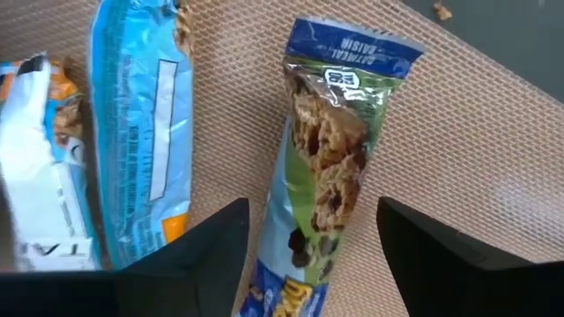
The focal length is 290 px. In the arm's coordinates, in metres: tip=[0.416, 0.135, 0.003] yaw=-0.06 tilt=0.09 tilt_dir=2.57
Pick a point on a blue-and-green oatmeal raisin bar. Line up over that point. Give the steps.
Blue-and-green oatmeal raisin bar: pixel (326, 167)
Where the gripper would land: (312, 208)
Offset right in the picture ≈ 0.003 m
Offset up in the picture ≈ 0.021 m
Picture right, in the arm's axes = (cos(yaw), sin(yaw)) = (cos(-0.06), sin(-0.06)) = (0.998, -0.060)
Picture up, in the arm's axes = (-sin(yaw), cos(yaw)) = (0.060, 0.998)
Move = offset right × picture right + offset up × picture up = 0.003 × (0.998, -0.060) + 0.021 × (0.060, 0.998) = (0.004, 0.021) m
New position = tip + move = (0.416, 0.135) + (0.004, 0.021) = (0.420, 0.156) m
Distance to move = √(0.004² + 0.021²) = 0.021 m
Lined up already (within 0.02 m)? 0.021 ≥ 0.02, so no
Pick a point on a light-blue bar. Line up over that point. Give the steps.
Light-blue bar: pixel (141, 132)
Where the gripper would land: (312, 208)
Offset right in the picture ≈ -0.054 m
Offset up in the picture ≈ 0.032 m
Picture right, in the arm's axes = (cos(yaw), sin(yaw)) = (cos(-0.06), sin(-0.06)) = (0.998, -0.060)
Picture up, in the arm's axes = (-sin(yaw), cos(yaw)) = (0.060, 0.998)
Move = offset right × picture right + offset up × picture up = -0.054 × (0.998, -0.060) + 0.032 × (0.060, 0.998) = (-0.052, 0.035) m
New position = tip + move = (0.416, 0.135) + (-0.052, 0.035) = (0.364, 0.170) m
Distance to move = √((-0.052)² + 0.035²) = 0.063 m
Lined up already (within 0.02 m)? 0.063 ≥ 0.02, so no
